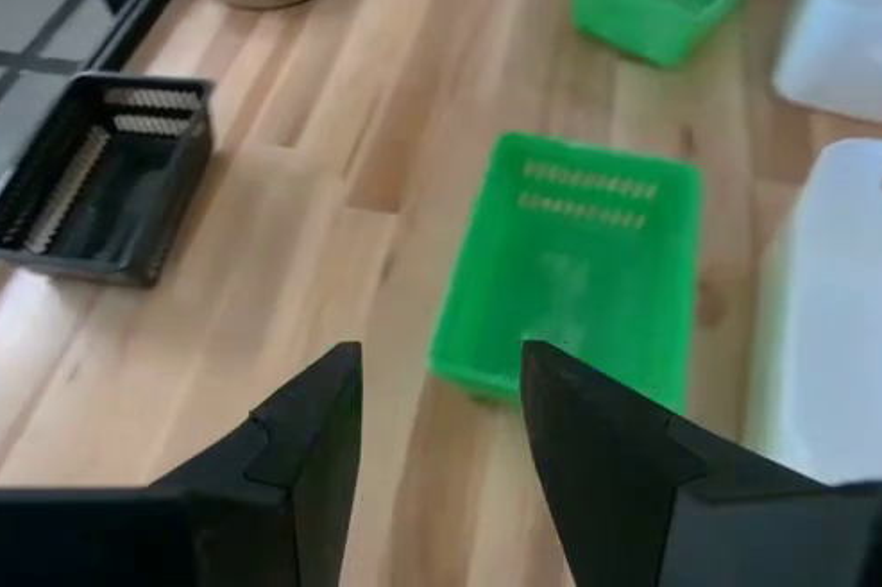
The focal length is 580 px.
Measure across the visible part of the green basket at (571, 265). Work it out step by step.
Real size ≈ 11.7 cm
Opposite edges: (454, 262), (693, 283)
Size in pixels = √((693 - 454)² + (283 - 262)²) = 240 px
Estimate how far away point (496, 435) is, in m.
0.312
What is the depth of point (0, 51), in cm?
203.9
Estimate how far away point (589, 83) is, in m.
0.434
